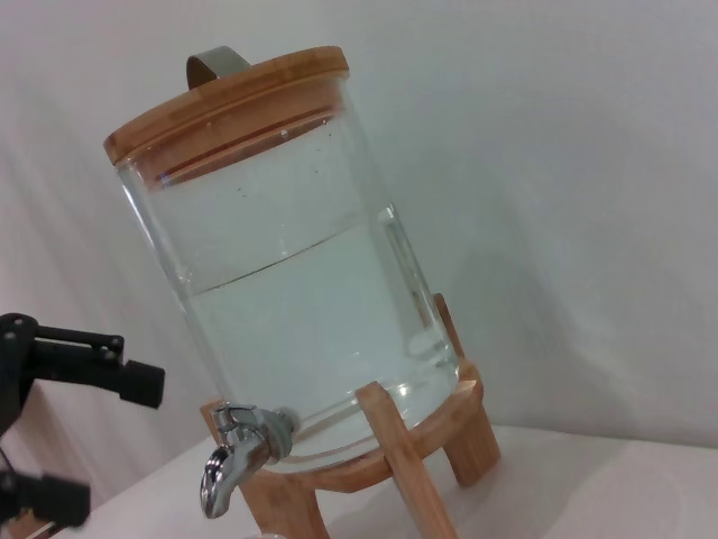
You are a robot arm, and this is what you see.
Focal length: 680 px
The camera sees the spot at pixel <99, 519> at a depth of 0.826 m.
The distance between the lens and the chrome faucet seen at <236, 463> is 0.396 m.
In this photo, of the spot at pixel <279, 320> and the spot at pixel <562, 294>, the one closer to the camera is the spot at pixel <279, 320>.
Checking the spot at pixel <12, 288> against the wooden stand seen at <393, 448>, the one with less depth is the wooden stand seen at <393, 448>.
Relative to the camera, the spot at pixel <295, 70> sits at a depth of 0.377 m.
Seen from the camera, the bamboo lid seen at <229, 97> lies at a depth of 0.365 m.
The image puts the spot at pixel <644, 464> at a depth of 0.483 m.
From where the picture was taken, the spot at pixel <284, 262> is about 0.390 m away.
